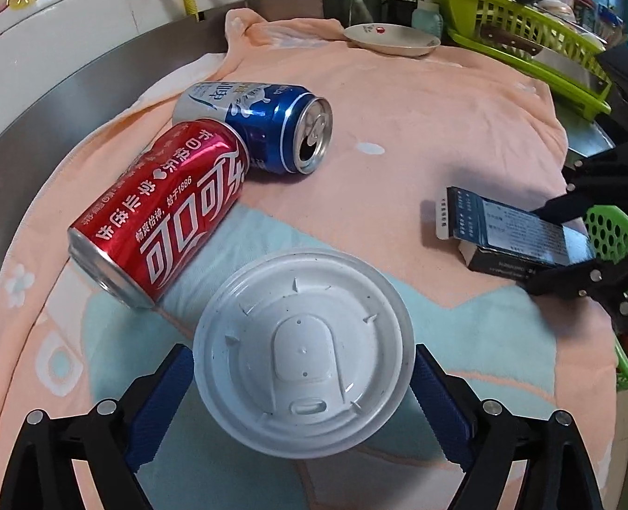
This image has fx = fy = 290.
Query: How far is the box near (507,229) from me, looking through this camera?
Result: About 5.6 inches
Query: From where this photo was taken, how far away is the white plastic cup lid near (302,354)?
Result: About 4.7 inches
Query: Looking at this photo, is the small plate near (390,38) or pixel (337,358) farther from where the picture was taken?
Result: The small plate near (390,38)
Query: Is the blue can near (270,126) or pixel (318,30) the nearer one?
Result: The blue can near (270,126)
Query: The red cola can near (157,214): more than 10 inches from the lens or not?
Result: No
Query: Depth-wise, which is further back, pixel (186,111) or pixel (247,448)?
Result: Pixel (186,111)
